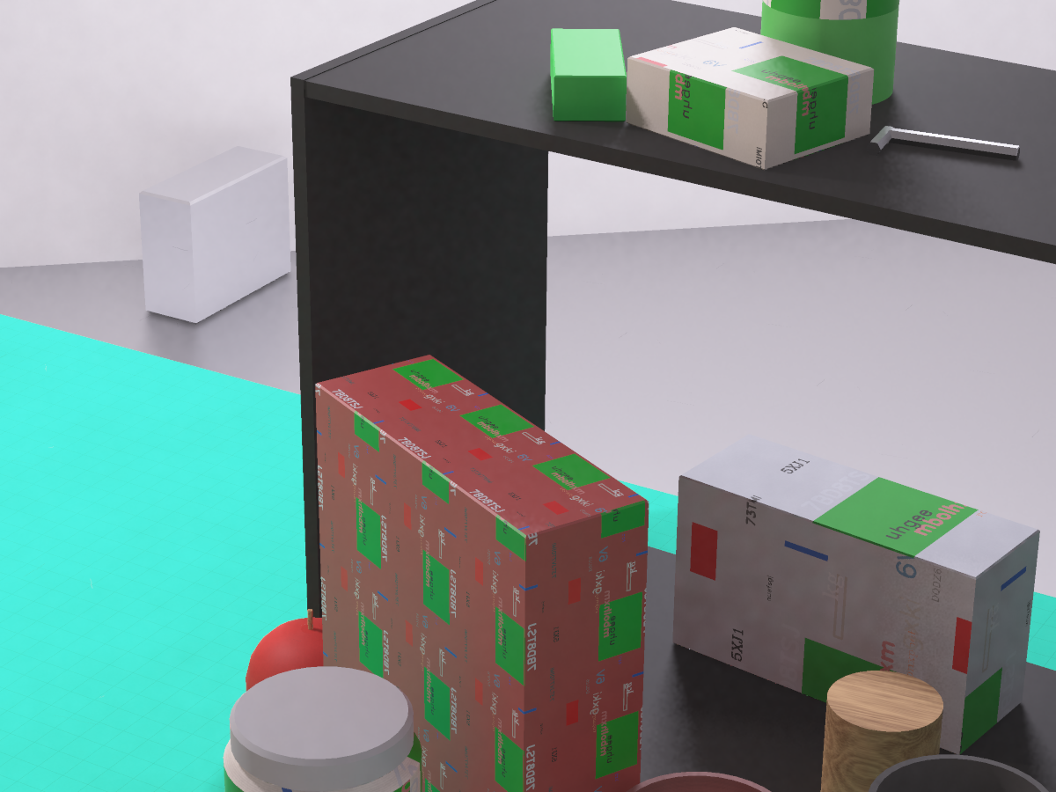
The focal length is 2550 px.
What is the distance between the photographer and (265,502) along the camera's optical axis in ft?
4.77

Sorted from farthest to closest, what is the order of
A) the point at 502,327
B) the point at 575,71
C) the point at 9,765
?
the point at 502,327 > the point at 9,765 > the point at 575,71

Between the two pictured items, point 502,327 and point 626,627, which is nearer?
point 626,627

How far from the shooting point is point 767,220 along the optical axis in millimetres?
4344

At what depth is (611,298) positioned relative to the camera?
13.254 feet

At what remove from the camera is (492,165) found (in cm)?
129.5

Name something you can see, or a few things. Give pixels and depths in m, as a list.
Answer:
- hex key (942, 143): 1.062 m

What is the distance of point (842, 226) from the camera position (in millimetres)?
4337

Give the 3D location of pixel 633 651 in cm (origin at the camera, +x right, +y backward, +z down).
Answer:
(4.2, -102.6, 10.3)

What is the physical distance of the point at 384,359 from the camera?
1.25 m

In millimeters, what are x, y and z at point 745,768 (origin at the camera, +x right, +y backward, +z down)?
(102, -1196, 175)

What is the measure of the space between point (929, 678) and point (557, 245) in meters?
3.07

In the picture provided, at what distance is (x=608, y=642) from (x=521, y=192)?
1.220 feet

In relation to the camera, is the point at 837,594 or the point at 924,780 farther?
the point at 837,594

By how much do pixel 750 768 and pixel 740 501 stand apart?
0.431ft

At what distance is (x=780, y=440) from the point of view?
3578 millimetres

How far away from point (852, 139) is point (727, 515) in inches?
9.65

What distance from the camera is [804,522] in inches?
48.01
